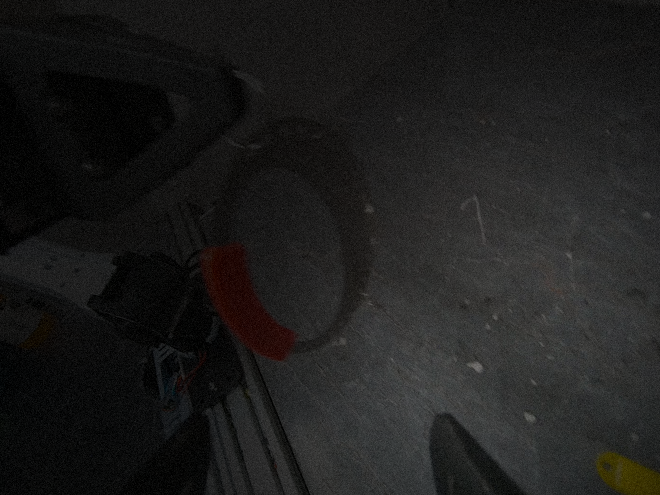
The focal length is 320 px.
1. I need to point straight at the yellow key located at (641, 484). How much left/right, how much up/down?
Move the gripper 22.5 cm to the right and 15.1 cm down.
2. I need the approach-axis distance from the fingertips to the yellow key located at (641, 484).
Around 6.5 cm forward.
